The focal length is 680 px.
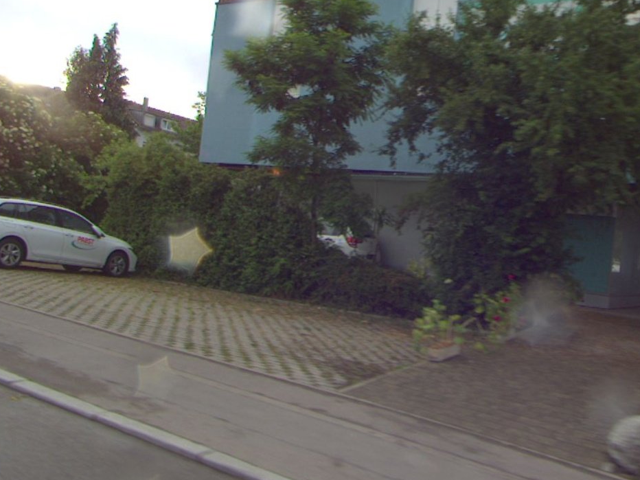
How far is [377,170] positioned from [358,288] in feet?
15.7

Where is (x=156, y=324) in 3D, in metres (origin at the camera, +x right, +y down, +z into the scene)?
(-2.16, 1.09, 9.33)

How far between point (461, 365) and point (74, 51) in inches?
1697

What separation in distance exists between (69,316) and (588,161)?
24.2ft

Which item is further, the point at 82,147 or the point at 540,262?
the point at 82,147

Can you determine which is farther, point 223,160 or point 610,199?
point 223,160

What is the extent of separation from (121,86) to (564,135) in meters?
39.0

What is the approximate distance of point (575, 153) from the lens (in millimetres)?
9632

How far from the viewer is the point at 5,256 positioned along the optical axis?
14655mm

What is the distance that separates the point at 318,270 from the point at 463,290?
3537 millimetres

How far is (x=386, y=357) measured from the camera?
29.1ft

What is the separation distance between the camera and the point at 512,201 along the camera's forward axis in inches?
496

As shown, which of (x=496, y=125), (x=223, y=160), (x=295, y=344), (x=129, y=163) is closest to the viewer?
(x=295, y=344)

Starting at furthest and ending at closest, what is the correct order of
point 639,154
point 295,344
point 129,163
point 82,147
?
1. point 82,147
2. point 129,163
3. point 639,154
4. point 295,344

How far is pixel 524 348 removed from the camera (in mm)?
9181

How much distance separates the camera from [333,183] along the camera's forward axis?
14361mm

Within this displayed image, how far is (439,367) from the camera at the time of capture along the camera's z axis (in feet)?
24.9

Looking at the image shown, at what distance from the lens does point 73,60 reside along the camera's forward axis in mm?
44969

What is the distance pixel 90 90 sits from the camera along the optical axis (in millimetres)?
43162

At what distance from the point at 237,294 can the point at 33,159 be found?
31.3ft

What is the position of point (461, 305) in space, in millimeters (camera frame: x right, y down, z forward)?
(2729, 1220, 12827)

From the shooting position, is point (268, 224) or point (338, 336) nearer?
point (338, 336)

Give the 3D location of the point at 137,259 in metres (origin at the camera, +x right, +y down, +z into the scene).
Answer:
(-4.50, 0.47, 17.48)
